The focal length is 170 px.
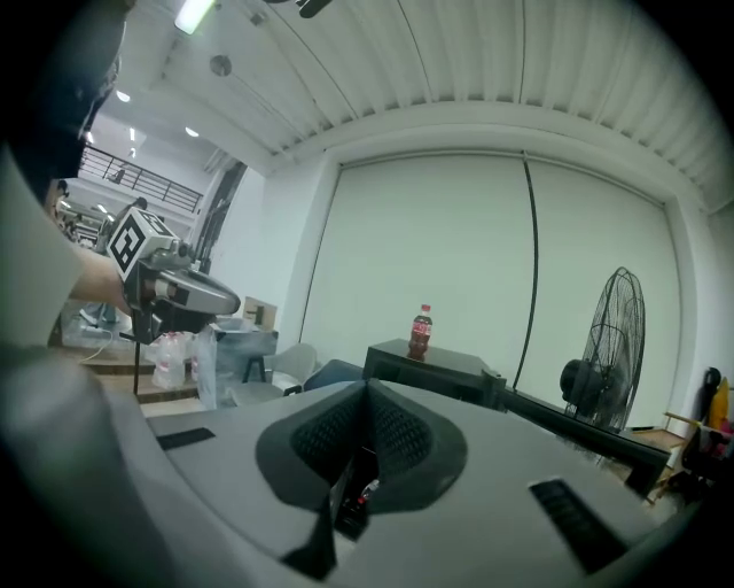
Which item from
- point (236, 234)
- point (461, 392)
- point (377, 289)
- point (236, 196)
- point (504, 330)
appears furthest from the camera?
point (236, 196)

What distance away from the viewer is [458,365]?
1.464 ft

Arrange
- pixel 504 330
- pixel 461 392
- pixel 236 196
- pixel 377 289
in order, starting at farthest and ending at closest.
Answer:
pixel 236 196 > pixel 377 289 > pixel 504 330 > pixel 461 392

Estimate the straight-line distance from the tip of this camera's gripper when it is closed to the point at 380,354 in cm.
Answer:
39.8

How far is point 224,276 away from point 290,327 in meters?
1.577

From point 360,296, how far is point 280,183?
172.7 cm

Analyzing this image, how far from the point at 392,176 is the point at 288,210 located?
3.437 ft

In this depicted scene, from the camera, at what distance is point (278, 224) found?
157.4cm

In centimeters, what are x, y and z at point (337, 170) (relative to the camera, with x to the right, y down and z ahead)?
(-32.2, -130.9, 158.6)

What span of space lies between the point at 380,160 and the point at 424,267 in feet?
3.777

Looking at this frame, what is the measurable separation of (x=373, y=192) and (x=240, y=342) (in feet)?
5.227

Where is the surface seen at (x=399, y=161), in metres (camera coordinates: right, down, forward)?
(0.285, -1.213, 1.337)

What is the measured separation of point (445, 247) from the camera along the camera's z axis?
1.101 metres

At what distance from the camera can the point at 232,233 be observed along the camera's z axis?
2.127 meters

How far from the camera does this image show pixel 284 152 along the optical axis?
1.662m

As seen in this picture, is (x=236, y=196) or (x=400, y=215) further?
(x=236, y=196)

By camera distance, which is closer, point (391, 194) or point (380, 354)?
point (380, 354)

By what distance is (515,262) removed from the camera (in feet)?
2.952

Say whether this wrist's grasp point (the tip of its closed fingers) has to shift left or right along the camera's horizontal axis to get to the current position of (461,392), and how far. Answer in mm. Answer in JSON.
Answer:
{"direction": "right", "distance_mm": 268}

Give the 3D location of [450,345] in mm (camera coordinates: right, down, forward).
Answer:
(519, 320, 1018)

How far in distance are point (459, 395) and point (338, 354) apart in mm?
1056

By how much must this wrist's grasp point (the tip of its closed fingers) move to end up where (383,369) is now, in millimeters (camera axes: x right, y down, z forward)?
(53, 172, 392)

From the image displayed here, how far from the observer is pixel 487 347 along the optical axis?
3.016 feet

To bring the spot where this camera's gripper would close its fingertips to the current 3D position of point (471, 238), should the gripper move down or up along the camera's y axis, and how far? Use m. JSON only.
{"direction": "up", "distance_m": 0.432}

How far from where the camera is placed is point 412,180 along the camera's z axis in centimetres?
126.3

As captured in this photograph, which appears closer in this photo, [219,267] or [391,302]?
[391,302]

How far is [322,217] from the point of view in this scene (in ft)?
5.058
